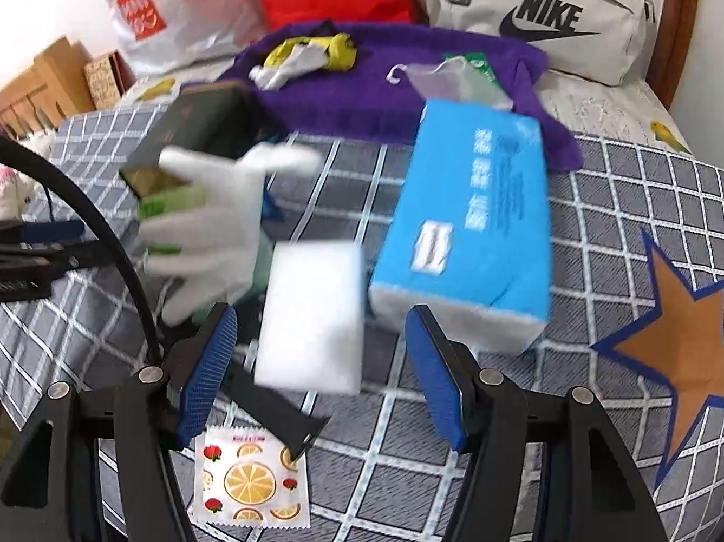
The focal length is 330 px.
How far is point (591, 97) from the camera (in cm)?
28.5
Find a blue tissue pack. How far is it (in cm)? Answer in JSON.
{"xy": [466, 250], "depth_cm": 14.3}
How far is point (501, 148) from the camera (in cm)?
17.6
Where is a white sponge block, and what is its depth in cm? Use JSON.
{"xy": [310, 348], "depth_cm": 15.2}
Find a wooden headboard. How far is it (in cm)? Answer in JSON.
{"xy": [51, 92], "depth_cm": 73.4}
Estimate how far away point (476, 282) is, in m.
0.134
